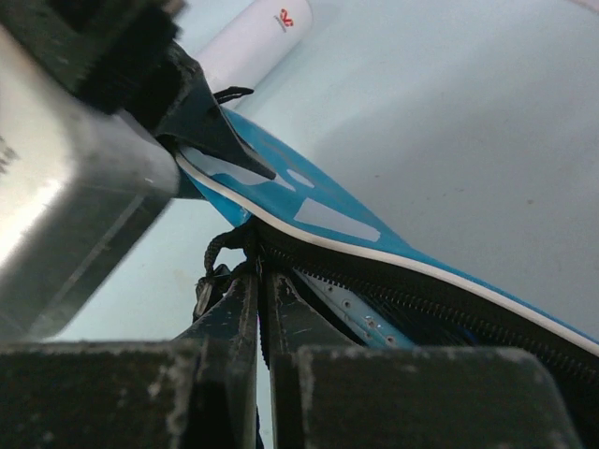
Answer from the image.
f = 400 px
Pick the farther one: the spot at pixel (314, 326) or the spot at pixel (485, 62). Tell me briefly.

That's the spot at pixel (485, 62).

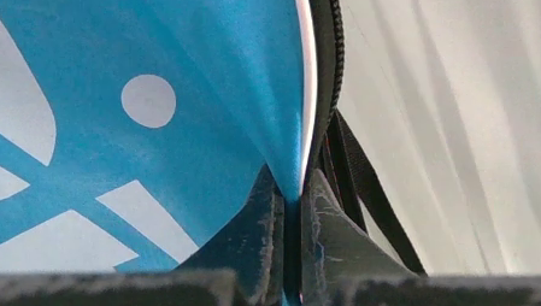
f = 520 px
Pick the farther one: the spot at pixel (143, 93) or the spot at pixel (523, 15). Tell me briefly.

That's the spot at pixel (523, 15).

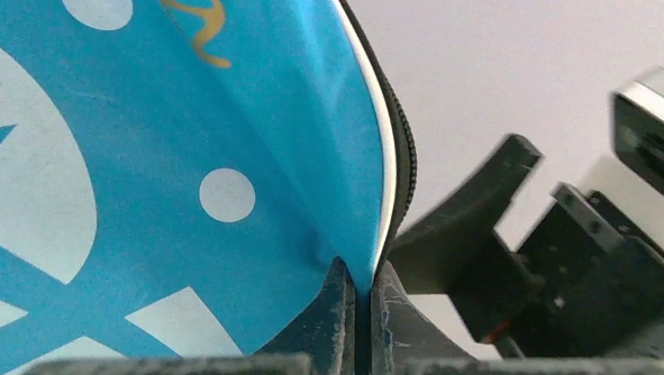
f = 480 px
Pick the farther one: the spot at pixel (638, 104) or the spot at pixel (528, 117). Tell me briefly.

That's the spot at pixel (528, 117).

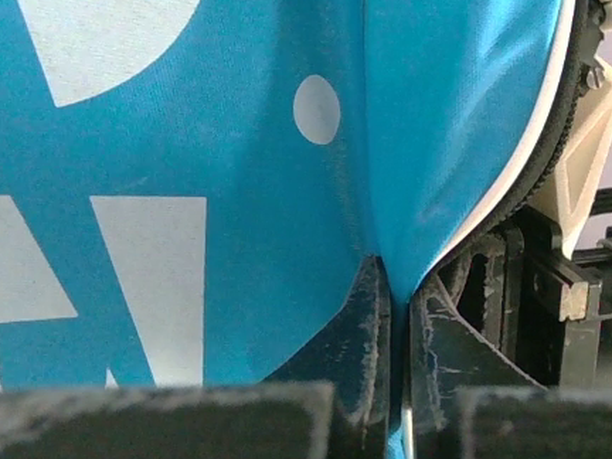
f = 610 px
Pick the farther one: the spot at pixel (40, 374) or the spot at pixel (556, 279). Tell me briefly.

That's the spot at pixel (40, 374).

